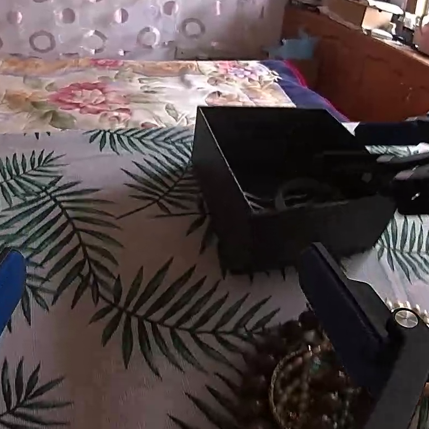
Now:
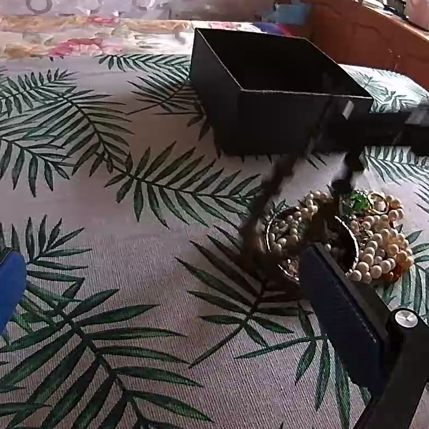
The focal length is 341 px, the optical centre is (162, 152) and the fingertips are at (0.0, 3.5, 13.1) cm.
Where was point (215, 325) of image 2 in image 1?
out of view
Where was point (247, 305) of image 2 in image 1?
out of view
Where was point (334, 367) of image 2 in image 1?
out of view
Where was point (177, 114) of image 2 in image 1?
[176, 216]
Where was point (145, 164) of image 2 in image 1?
[136, 291]
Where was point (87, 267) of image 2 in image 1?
[69, 423]
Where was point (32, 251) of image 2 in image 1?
[9, 400]
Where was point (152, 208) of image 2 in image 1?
[142, 352]
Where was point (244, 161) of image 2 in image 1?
[252, 281]
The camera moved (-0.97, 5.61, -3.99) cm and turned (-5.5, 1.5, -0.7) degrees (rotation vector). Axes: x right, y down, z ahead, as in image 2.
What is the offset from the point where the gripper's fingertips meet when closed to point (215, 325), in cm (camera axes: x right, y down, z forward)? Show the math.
Same point in image 1: out of view, so can't triangulate
Estimated depth ~ 15.0 cm
Right of the camera ~ 2.6 cm
Down from the camera ~ 8.5 cm
From the fingertips = (right, down, depth) - fingertips = (2.6, 8.5, 15.0) - (0.0, 3.5, 13.1) = (2.6, 5.0, 1.9) cm
Between the fingers? no
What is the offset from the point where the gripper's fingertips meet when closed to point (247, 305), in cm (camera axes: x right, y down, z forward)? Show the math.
Same point in image 1: out of view, so can't triangulate
Estimated depth ~ 16.0 cm
Right of the camera ~ 4.4 cm
Down from the camera ~ 7.9 cm
From the fingertips = (right, down, depth) - fingertips = (4.4, 7.9, 16.0) - (0.0, 3.5, 13.1) = (4.4, 4.4, 2.9) cm
Between the fingers? no
